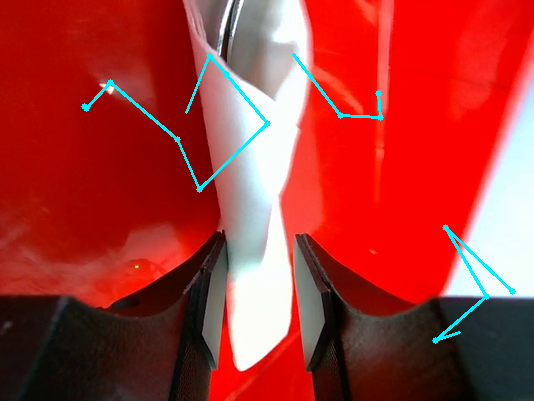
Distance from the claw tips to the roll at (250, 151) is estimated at 4.8 cm.
